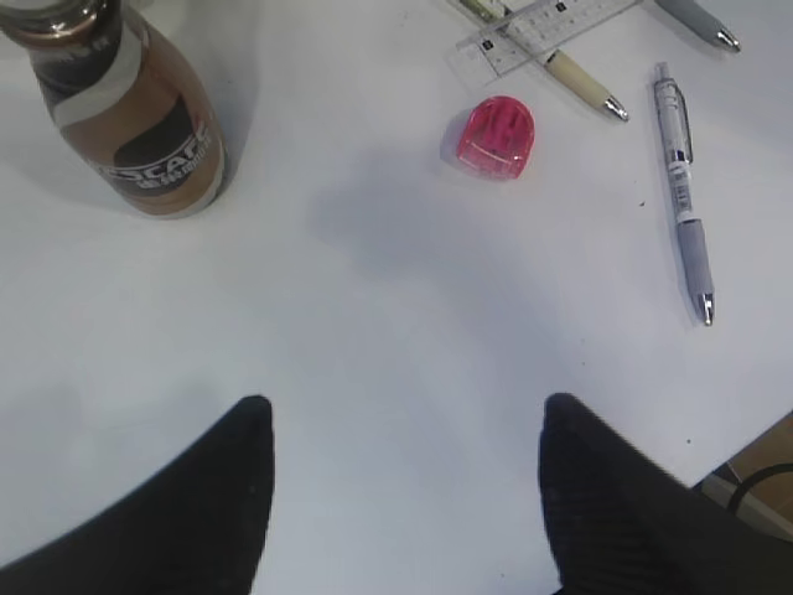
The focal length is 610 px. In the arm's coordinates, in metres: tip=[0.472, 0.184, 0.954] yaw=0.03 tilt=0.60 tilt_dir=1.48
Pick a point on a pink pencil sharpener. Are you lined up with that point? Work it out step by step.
Pink pencil sharpener: at (497, 141)
Going straight down, the gripper lands at: (372, 424)
Offset right in the image ~ 0.061 m
Offset up in the image ~ 0.144 m
Image right, in the arm's axes = (cos(yaw), sin(yaw)) = (cos(0.03), sin(0.03)) = (1.000, 0.030)
Image up, in the arm's axes = (-sin(yaw), cos(yaw)) = (-0.030, 1.000)
Move = offset right * image right + offset up * image up = 0.061 * (1.000, 0.030) + 0.144 * (-0.030, 1.000) = (0.057, 0.146) m
Target = tip + move = (0.472, 0.184) + (0.057, 0.146) = (0.529, 0.330) m
Length of the move = sqrt(0.057**2 + 0.146**2) = 0.157 m
Lined up (within 0.02 m)? 0.157 >= 0.02, so no
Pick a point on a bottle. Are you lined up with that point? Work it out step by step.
Bottle: at (125, 98)
Going straight down, the gripper lands at: (372, 424)
Offset right in the image ~ -0.093 m
Offset up in the image ~ 0.112 m
Image right, in the arm's axes = (cos(yaw), sin(yaw)) = (cos(0.03), sin(0.03)) = (1.000, 0.030)
Image up, in the arm's axes = (-sin(yaw), cos(yaw)) = (-0.030, 1.000)
Move = offset right * image right + offset up * image up = -0.093 * (1.000, 0.030) + 0.112 * (-0.030, 1.000) = (-0.096, 0.109) m
Target = tip + move = (0.472, 0.184) + (-0.096, 0.109) = (0.376, 0.293) m
Length of the move = sqrt((-0.096)**2 + 0.109**2) = 0.145 m
Lined up (within 0.02 m)? 0.145 >= 0.02, so no
